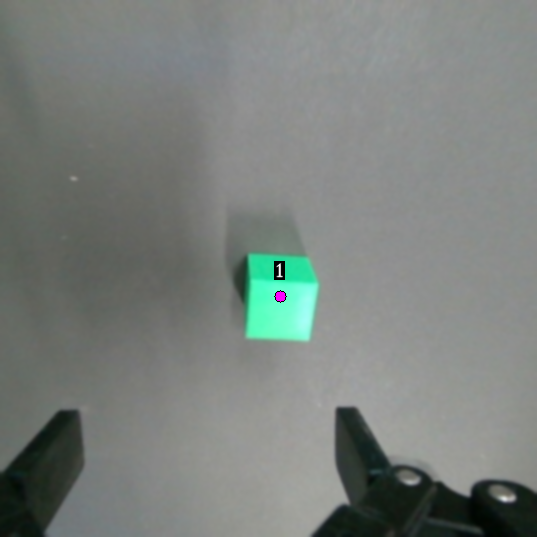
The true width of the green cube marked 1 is 0.037 meters.
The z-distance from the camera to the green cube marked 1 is 0.219 meters.
